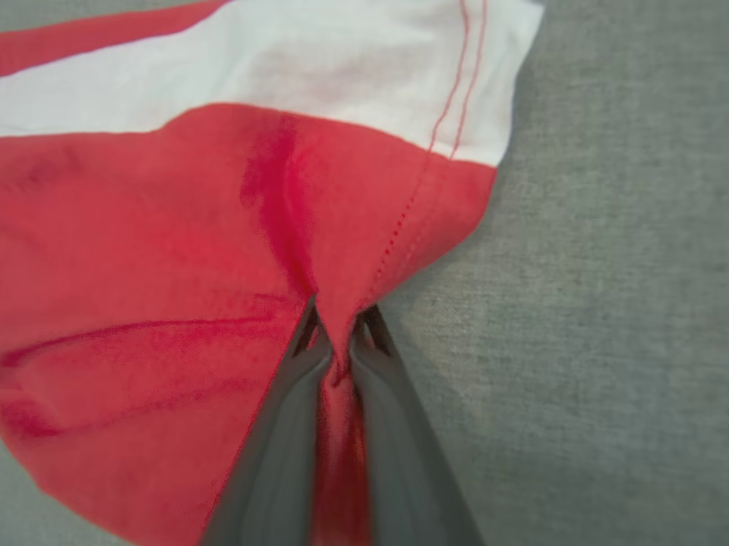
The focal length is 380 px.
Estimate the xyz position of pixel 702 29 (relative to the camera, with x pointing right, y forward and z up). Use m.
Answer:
(0.079, 0.089, 0.057)

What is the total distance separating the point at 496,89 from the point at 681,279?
60 mm

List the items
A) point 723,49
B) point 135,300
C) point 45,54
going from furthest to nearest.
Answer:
point 45,54 > point 135,300 > point 723,49

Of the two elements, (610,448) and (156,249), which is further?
(156,249)

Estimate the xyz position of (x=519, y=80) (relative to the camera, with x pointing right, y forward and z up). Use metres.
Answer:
(0.039, 0.098, 0.049)

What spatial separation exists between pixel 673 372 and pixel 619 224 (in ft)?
0.113

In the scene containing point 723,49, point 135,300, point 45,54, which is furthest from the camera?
point 45,54

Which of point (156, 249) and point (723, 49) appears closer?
point (723, 49)

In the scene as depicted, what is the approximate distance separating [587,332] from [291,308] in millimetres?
73

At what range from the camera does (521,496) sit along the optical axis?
0.093m

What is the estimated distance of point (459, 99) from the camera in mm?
93

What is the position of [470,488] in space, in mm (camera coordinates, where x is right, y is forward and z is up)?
(26, 95, -54)

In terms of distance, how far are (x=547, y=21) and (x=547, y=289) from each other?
6.8 cm

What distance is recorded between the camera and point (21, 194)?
5.21 inches

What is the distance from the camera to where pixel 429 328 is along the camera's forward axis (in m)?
0.099

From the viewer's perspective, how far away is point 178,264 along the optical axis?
4.39 inches

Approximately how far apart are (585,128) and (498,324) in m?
0.051

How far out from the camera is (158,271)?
0.371 ft

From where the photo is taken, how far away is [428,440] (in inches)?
2.49

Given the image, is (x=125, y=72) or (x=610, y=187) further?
(x=125, y=72)

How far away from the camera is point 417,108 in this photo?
0.317ft

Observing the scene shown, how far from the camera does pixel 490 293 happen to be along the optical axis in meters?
0.096
